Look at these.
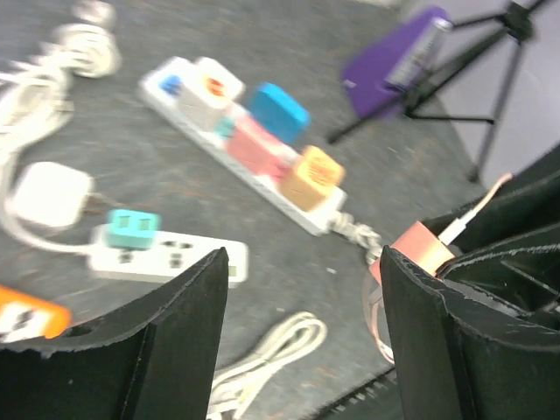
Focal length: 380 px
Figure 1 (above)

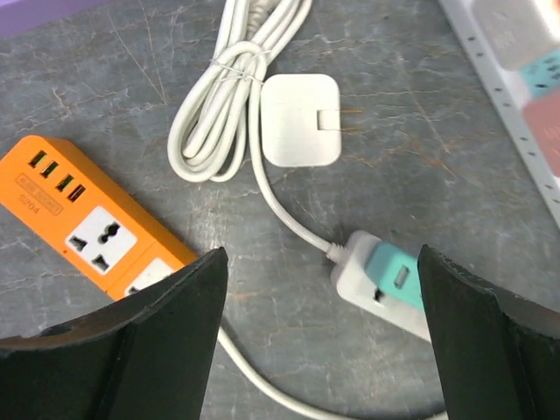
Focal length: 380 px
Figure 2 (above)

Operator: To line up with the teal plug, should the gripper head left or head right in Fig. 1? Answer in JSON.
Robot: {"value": "left"}
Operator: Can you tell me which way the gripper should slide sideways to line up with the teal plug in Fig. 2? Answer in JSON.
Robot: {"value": "right"}
